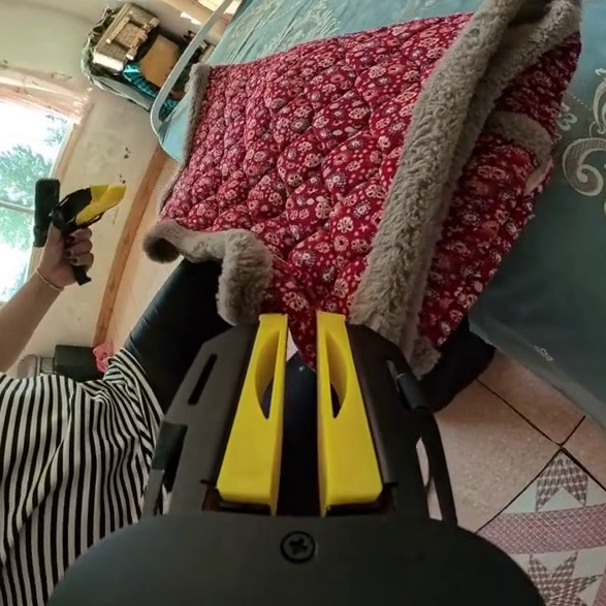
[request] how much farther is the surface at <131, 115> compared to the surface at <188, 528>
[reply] Roughly 2.52 meters farther from the camera.
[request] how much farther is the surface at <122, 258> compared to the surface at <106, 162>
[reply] Roughly 0.65 meters farther from the camera.
